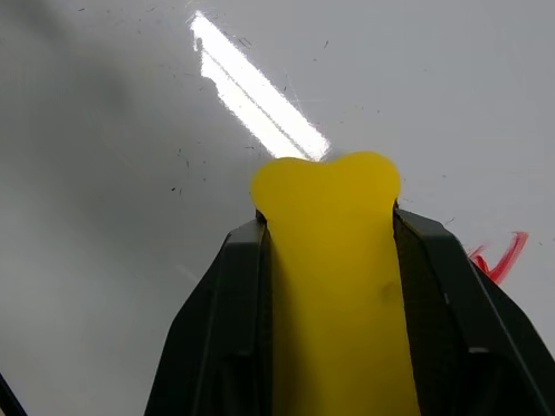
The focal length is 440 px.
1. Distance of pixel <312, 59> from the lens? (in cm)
13.8 cm
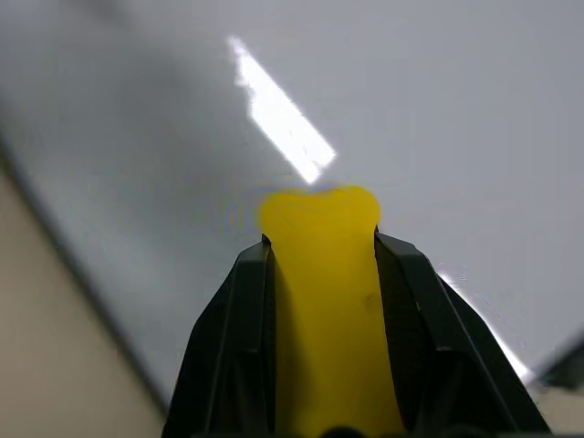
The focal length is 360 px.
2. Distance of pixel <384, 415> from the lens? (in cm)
7.5 cm
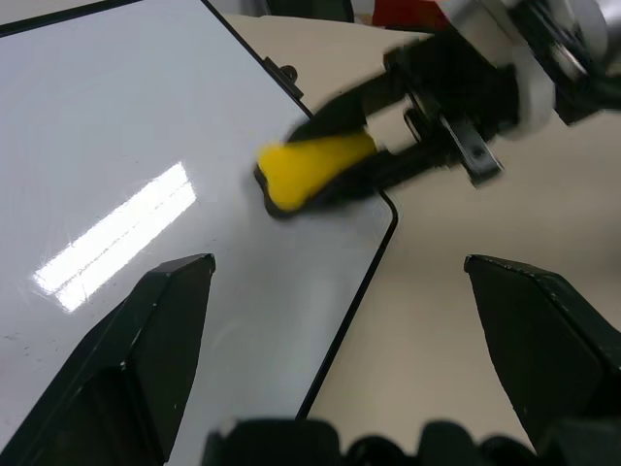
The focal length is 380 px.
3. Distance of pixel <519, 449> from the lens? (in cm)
5.5 cm
